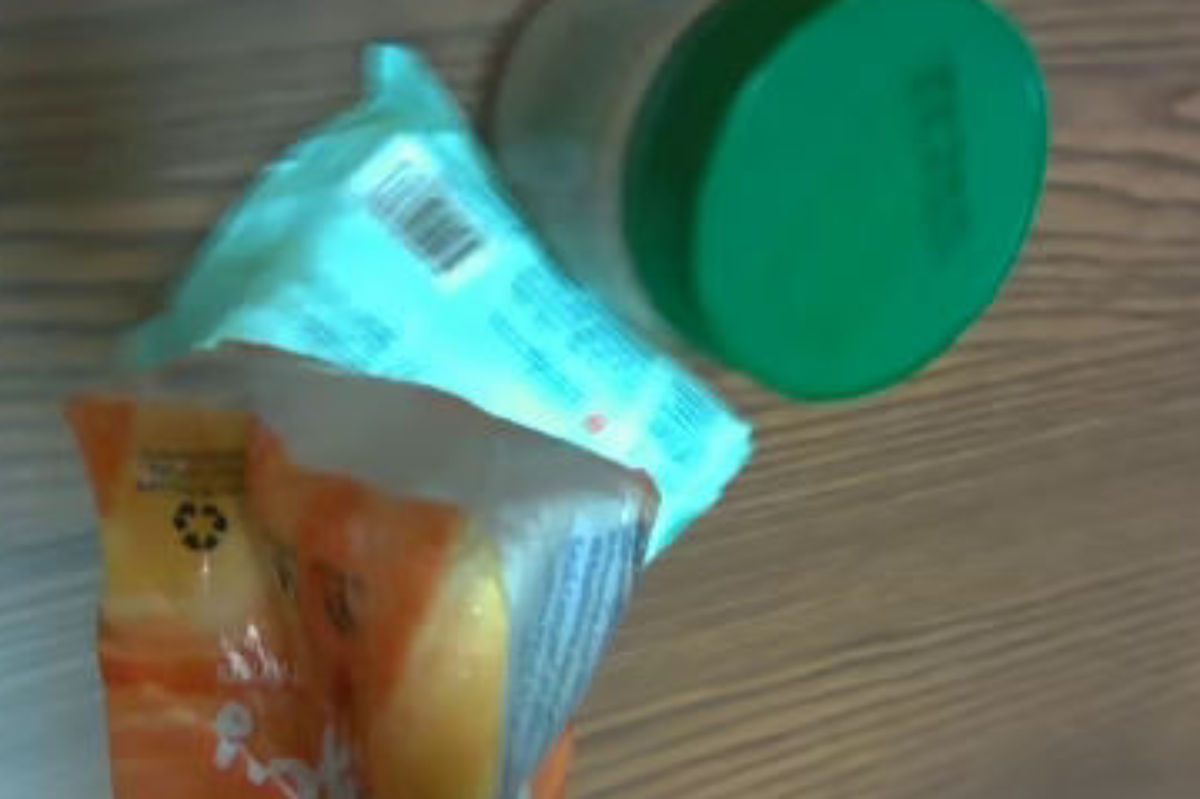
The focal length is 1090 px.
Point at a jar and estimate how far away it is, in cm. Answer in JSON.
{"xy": [773, 132], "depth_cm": 15.7}
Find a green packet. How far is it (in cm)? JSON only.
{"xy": [372, 265], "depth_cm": 20.8}
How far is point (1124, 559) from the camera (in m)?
0.368
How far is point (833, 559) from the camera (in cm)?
31.7
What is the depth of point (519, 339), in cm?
22.5
